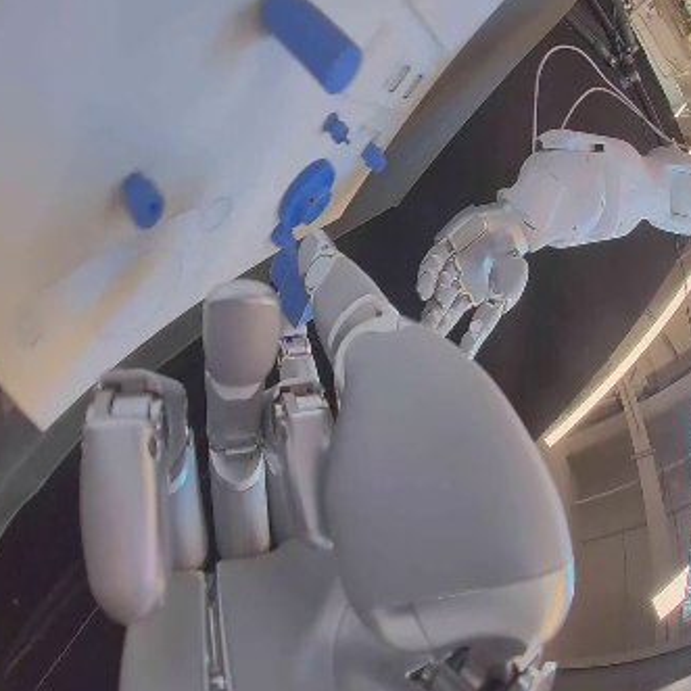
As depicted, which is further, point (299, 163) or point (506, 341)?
point (506, 341)

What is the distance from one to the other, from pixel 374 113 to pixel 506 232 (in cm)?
15.5

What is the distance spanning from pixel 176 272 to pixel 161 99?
118 mm

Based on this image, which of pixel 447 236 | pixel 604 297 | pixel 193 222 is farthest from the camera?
pixel 604 297

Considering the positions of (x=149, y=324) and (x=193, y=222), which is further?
(x=149, y=324)

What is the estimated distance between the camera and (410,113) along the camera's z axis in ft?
0.958

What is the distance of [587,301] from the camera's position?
90.2 centimetres

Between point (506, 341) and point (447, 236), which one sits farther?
point (506, 341)

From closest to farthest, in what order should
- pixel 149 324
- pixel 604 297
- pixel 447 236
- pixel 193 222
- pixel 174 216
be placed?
1. pixel 174 216
2. pixel 193 222
3. pixel 149 324
4. pixel 447 236
5. pixel 604 297

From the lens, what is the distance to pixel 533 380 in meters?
1.036

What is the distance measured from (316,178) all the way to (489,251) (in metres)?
0.170

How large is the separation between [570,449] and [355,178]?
346.8cm

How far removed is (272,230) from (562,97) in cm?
75.6

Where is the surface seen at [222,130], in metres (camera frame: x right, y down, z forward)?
(-0.055, -0.076, 0.106)

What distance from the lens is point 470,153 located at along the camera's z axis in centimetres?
60.4

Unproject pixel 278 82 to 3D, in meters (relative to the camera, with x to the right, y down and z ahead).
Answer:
(-0.032, -0.098, 0.109)

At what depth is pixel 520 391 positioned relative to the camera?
3.479 feet

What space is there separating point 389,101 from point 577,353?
124.3 cm

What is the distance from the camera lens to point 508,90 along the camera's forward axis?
1.672ft

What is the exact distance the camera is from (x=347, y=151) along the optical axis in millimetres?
255

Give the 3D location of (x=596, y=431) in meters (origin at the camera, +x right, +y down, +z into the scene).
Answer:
(2.778, 0.746, 2.311)

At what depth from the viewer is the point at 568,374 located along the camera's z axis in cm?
99.8

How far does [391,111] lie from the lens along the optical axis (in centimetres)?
25.1
